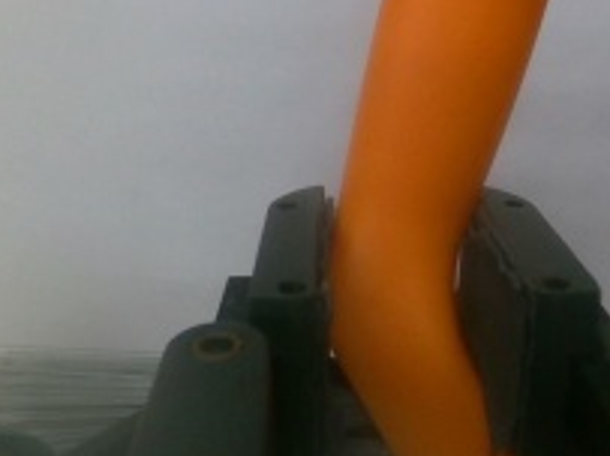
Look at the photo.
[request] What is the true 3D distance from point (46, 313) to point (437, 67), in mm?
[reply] 126
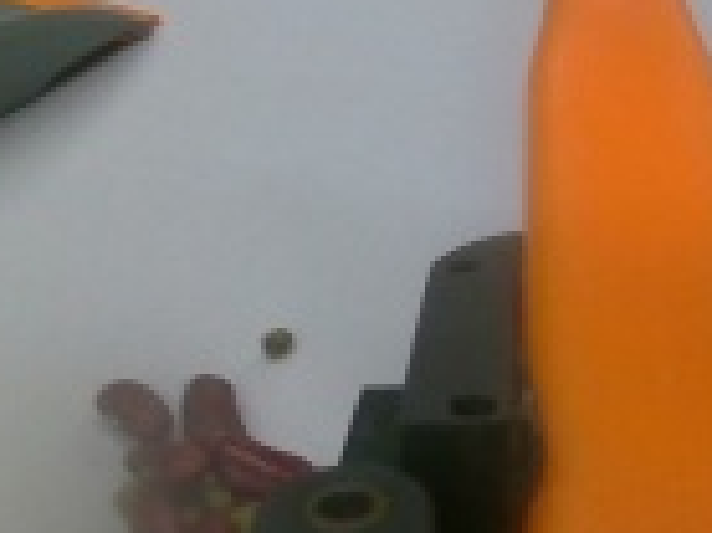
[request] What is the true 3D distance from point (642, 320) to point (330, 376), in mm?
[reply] 105
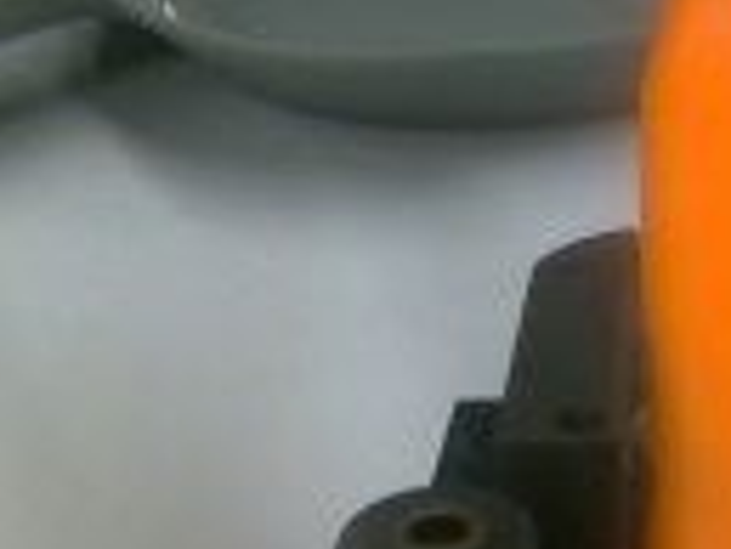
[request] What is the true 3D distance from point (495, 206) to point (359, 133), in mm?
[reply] 42
